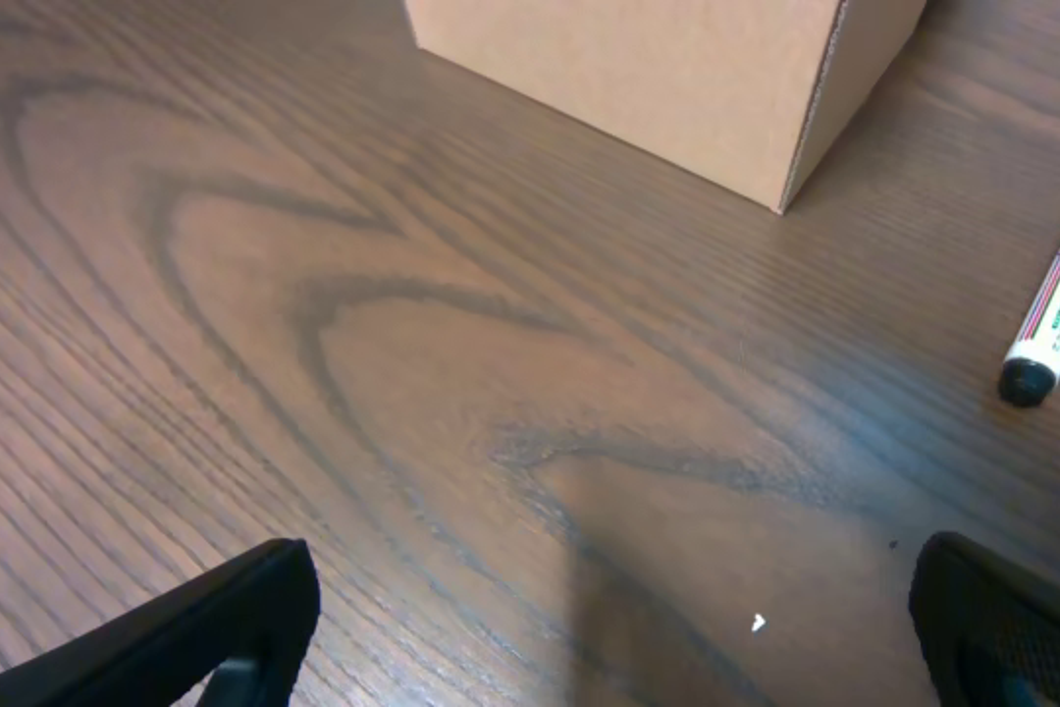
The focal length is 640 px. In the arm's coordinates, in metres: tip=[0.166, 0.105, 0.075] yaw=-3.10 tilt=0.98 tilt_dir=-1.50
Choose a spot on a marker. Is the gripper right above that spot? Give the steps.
Marker: pixel (1033, 370)
Where the gripper would land: (617, 652)
Gap right in the picture ~ 0.126 m
Gap up in the picture ~ 0.076 m
Picture right, in the arm's axes = (cos(yaw), sin(yaw)) = (cos(-3.10), sin(-3.10)) = (-0.999, -0.042)
Picture up, in the arm's axes = (-sin(yaw), cos(yaw)) = (0.042, -0.999)
Move = gap right * picture right + gap up * picture up = 0.126 * (-0.999, -0.042) + 0.076 * (0.042, -0.999) = (-0.123, -0.081) m
New position = tip + move = (0.166, 0.105) + (-0.123, -0.081) = (0.043, 0.024) m
Length of the move = sqrt((-0.123)**2 + (-0.081)**2) = 0.147 m
Lined up (within 0.02 m)? 0.147 >= 0.02, so no
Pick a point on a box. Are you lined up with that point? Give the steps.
Box: pixel (727, 81)
Where the gripper would land: (617, 652)
Gap right in the picture ~ 0.037 m
Gap up in the picture ~ 0.165 m
Picture right, in the arm's axes = (cos(yaw), sin(yaw)) = (cos(-3.10), sin(-3.10)) = (-0.999, -0.042)
Picture up, in the arm's axes = (-sin(yaw), cos(yaw)) = (0.042, -0.999)
Move = gap right * picture right + gap up * picture up = 0.037 * (-0.999, -0.042) + 0.165 * (0.042, -0.999) = (-0.030, -0.166) m
New position = tip + move = (0.166, 0.105) + (-0.030, -0.166) = (0.136, -0.061) m
Length of the move = sqrt((-0.030)**2 + (-0.166)**2) = 0.169 m
Lined up (within 0.02 m)? 0.169 >= 0.02, so no
